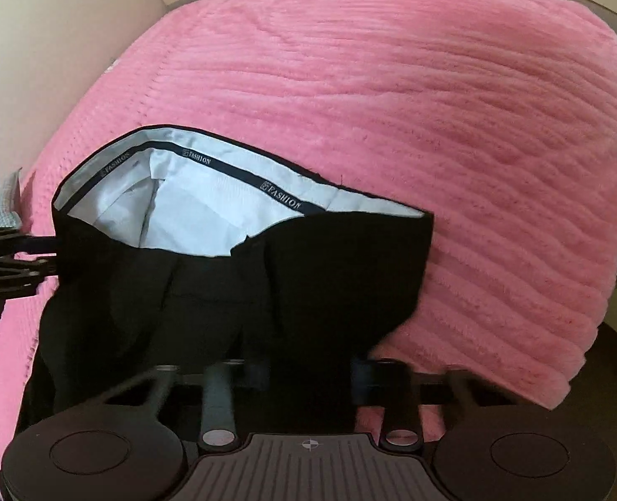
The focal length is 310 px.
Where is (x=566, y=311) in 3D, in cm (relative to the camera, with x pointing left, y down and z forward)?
(-15.8, 3.3, 13.8)

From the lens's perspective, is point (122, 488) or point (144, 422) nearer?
point (122, 488)

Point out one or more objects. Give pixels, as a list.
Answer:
- grey pillow [1, 201]
- trousers [310, 268]

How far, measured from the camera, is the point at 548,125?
17.4 cm

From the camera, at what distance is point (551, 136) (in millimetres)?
171

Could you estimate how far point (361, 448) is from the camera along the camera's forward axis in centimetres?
5.1

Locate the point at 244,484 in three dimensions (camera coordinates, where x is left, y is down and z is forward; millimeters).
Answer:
(11, 40, 41)

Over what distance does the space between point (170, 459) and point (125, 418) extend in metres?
0.019

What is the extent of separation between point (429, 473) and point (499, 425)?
24mm

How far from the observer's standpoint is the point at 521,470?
3.7cm

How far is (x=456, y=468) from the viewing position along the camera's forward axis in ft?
0.140

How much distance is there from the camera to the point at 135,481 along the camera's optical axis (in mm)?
37

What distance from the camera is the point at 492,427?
0.052 meters

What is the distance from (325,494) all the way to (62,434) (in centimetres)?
5.8

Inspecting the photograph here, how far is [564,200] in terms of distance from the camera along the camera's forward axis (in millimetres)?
157

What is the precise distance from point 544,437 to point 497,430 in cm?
1.3
